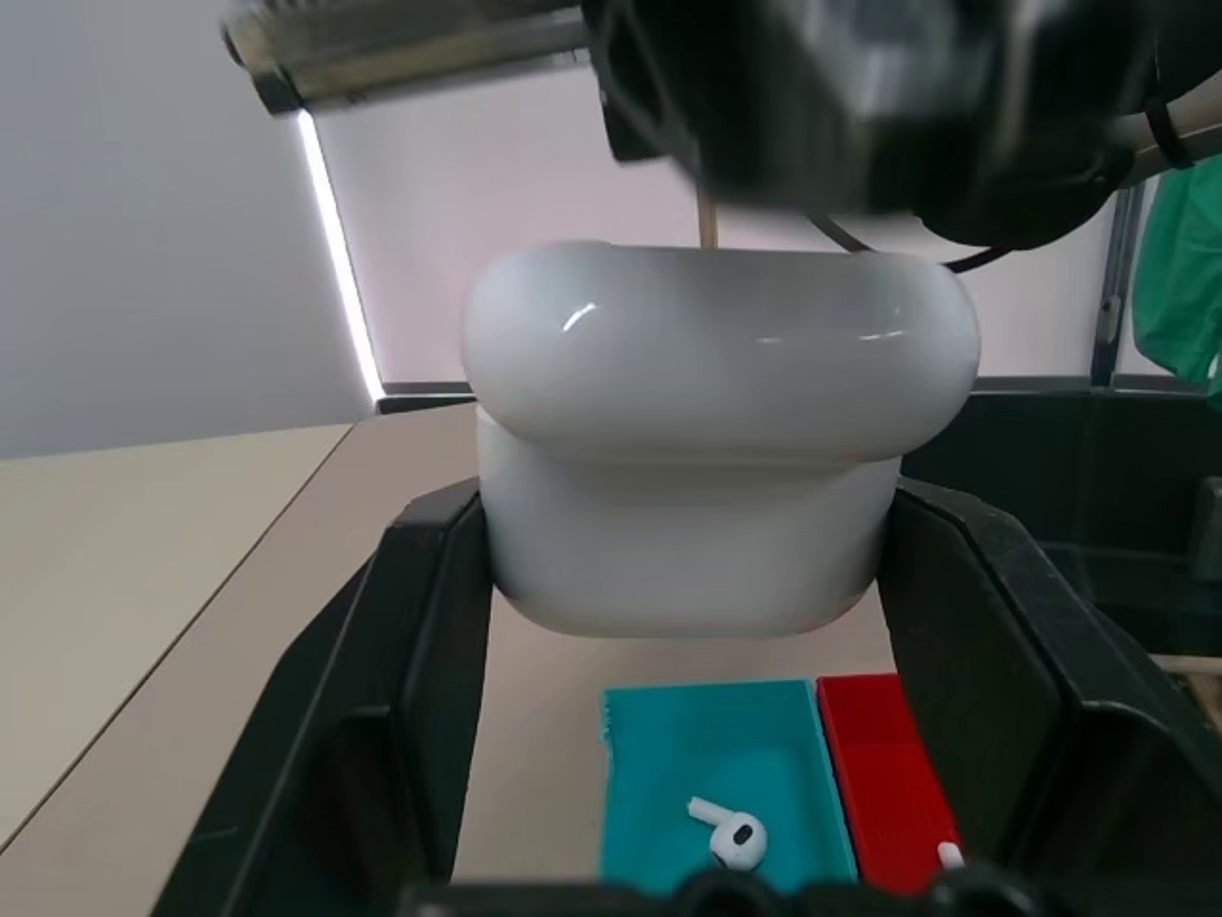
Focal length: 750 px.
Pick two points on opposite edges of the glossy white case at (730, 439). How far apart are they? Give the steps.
Real size: about 4.8 cm
Opposite edges: (480, 439), (927, 439)
Size in pixels = 927 - 480 = 447 px
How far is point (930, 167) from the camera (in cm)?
5.5
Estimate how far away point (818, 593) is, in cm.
9.0
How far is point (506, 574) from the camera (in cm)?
9.1
